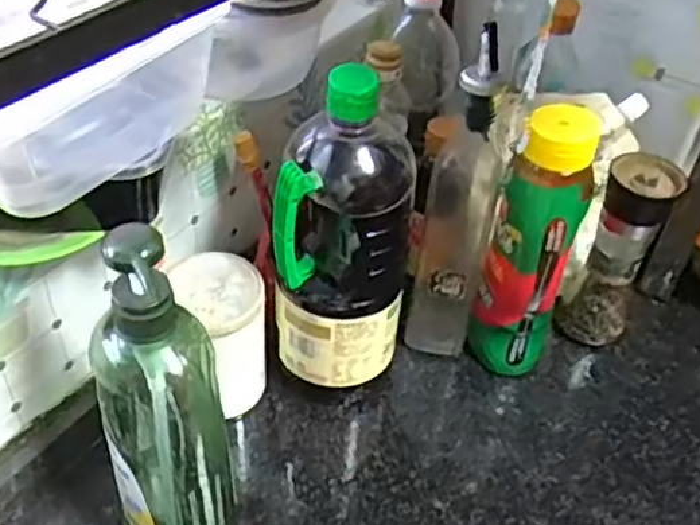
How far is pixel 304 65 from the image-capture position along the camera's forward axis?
671mm

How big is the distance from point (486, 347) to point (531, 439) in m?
0.092

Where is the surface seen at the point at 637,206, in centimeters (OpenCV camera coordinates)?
(23.4, -4.5, 64.9)

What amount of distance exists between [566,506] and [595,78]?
1.484 feet

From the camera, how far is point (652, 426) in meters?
0.683

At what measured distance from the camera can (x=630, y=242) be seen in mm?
679

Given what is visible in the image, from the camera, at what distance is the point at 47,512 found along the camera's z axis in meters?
0.586

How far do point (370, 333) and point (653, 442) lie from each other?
0.265m

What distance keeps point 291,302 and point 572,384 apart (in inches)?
11.08

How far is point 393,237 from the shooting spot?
0.585 meters

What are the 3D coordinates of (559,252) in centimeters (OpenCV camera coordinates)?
(16.6, -0.8, 63.0)

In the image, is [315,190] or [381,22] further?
[381,22]

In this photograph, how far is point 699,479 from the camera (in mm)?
646

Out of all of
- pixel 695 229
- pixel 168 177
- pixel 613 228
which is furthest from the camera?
pixel 695 229

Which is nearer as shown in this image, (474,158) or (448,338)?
(474,158)

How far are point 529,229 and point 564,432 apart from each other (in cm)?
18.8

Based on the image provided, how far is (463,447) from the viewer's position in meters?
0.653

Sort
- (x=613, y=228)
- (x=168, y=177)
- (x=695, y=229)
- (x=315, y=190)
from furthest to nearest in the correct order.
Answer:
(x=695, y=229) > (x=613, y=228) > (x=168, y=177) > (x=315, y=190)

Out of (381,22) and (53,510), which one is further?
(381,22)

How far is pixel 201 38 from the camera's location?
45.0 centimetres

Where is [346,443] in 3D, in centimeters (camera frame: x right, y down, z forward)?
(-0.3, 15.2, 65.2)

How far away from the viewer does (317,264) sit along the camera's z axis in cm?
60.6

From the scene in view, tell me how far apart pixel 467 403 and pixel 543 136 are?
0.247m
